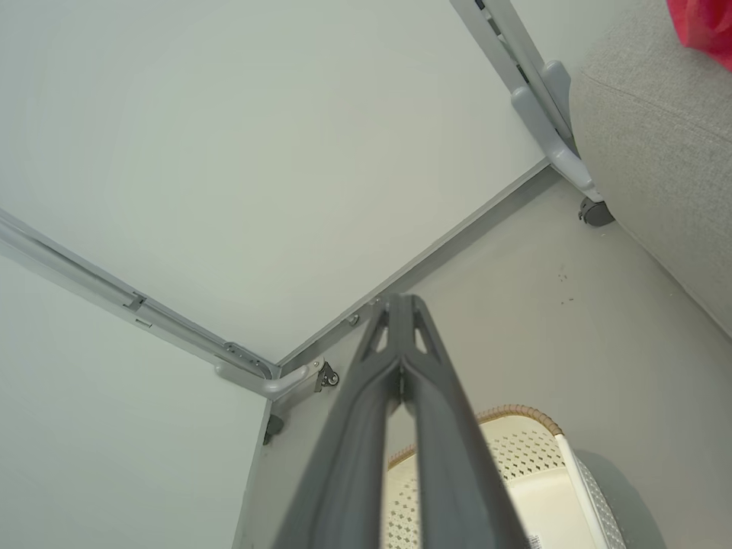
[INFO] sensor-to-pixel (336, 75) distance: 68.0 centimeters.
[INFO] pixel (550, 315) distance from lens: 61.8 centimeters.
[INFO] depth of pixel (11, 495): 57.1 centimeters.
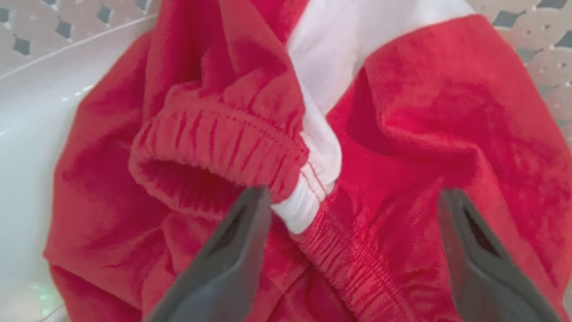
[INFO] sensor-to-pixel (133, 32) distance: 14.3 centimeters.
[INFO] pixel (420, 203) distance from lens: 12.9 centimeters.
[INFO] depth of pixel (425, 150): 13.0 centimeters.
